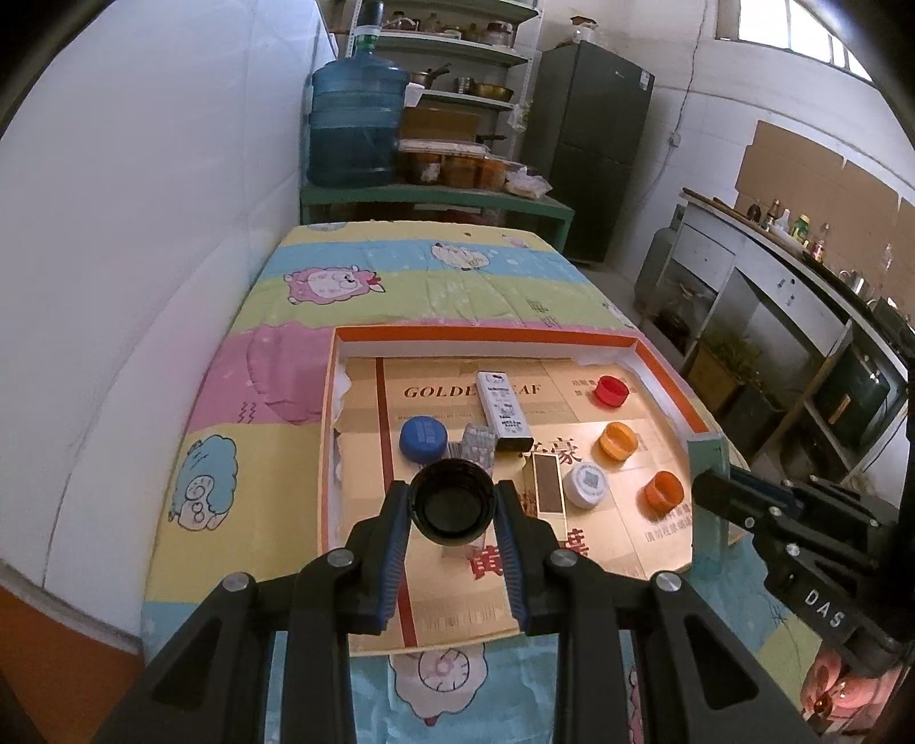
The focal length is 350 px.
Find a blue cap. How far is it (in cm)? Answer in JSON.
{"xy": [424, 438], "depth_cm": 21.1}
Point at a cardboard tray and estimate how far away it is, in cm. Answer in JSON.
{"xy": [492, 338], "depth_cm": 29.8}
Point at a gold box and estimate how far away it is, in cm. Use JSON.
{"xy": [549, 487], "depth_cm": 19.6}
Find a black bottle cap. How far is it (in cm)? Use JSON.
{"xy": [452, 505], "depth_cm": 12.1}
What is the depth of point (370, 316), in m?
0.340
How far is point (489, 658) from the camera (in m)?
0.139
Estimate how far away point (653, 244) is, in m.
1.489
